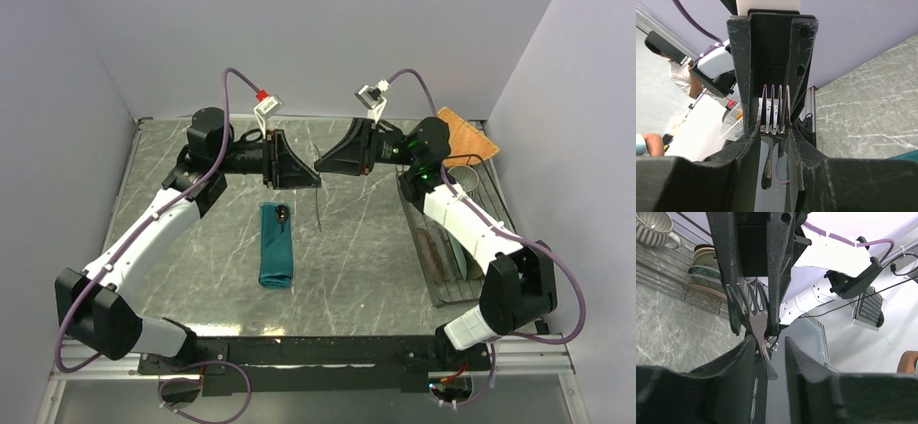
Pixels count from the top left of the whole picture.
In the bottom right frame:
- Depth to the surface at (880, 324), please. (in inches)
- about 34.7 inches
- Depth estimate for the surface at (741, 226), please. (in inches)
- about 5.8 inches
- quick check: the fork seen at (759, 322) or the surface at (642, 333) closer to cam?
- the fork seen at (759, 322)
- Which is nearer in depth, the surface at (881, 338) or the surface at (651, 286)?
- the surface at (651, 286)
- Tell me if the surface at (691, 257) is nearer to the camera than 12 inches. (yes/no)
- no
